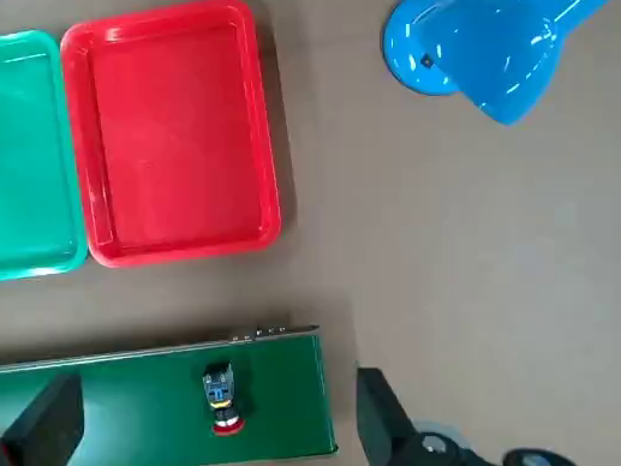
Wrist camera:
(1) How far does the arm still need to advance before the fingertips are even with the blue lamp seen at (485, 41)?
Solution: 17.7 centimeters
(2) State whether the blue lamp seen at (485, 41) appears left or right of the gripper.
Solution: Right
